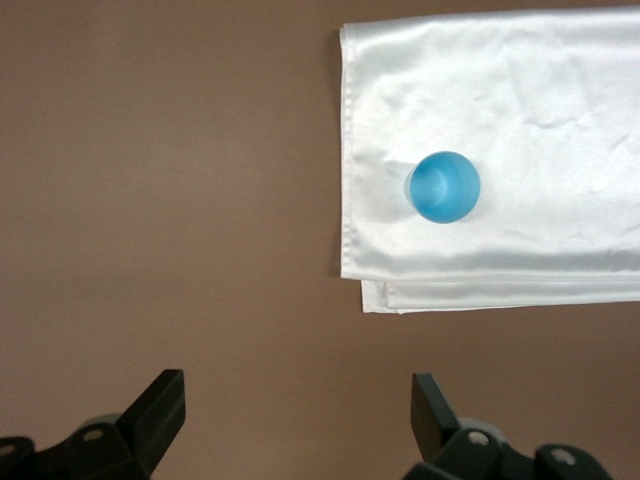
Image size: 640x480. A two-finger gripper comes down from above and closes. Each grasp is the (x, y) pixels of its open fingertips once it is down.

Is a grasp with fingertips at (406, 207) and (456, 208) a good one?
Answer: No

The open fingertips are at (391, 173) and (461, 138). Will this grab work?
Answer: No

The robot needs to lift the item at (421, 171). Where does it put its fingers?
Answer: [[437, 225], [438, 147]]

